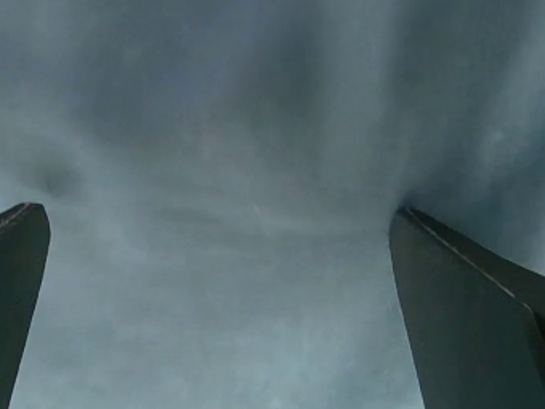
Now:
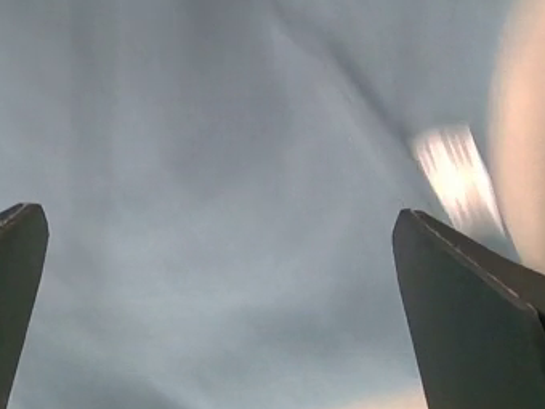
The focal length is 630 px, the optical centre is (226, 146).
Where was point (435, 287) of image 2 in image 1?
on the gripper
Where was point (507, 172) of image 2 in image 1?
out of view
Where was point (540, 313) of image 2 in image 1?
on the gripper
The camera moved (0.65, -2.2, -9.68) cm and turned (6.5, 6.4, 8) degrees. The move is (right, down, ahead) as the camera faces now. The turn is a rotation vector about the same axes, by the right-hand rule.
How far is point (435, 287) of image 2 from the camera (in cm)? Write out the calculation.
Match in image 1: it moves with the camera, so can't triangulate
Depth ~ 12.1 cm
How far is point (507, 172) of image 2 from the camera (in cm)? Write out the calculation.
Match in image 1: out of view, so can't triangulate
Depth ~ 23.3 cm
